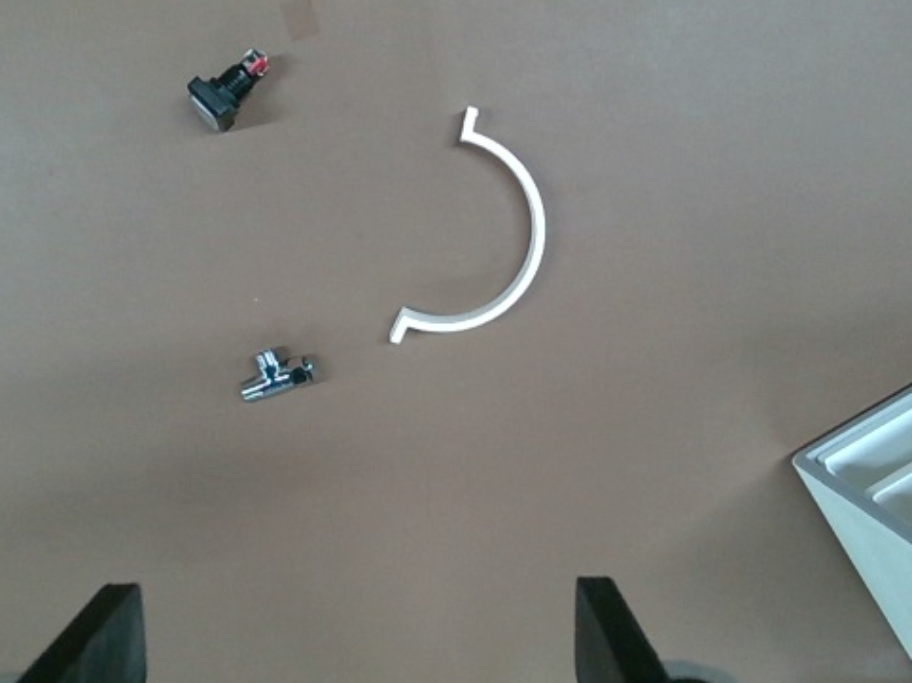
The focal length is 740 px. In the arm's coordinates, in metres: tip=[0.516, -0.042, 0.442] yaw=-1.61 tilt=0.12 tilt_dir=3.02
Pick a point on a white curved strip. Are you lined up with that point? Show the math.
White curved strip: at (417, 320)
Spot straight below the gripper: (401, 283)
Gap right in the picture ~ 0.013 m
Gap up in the picture ~ -0.030 m
Picture right, in the arm's axes = (cos(yaw), sin(yaw)) = (cos(-1.61), sin(-1.61)) = (-0.039, -0.999)
Picture up, in the arm's axes = (-sin(yaw), cos(yaw)) = (0.999, -0.039)
Move = gap right * picture right + gap up * picture up = 0.013 * (-0.039, -0.999) + (-0.030) * (0.999, -0.039) = (-0.030, -0.012) m
New position = tip + move = (0.516, -0.042) + (-0.030, -0.012) = (0.486, -0.054) m
Distance to move = sqrt((-0.030)**2 + (-0.012)**2) = 0.032 m
Lined up (within 0.02 m)? 0.032 >= 0.02, so no
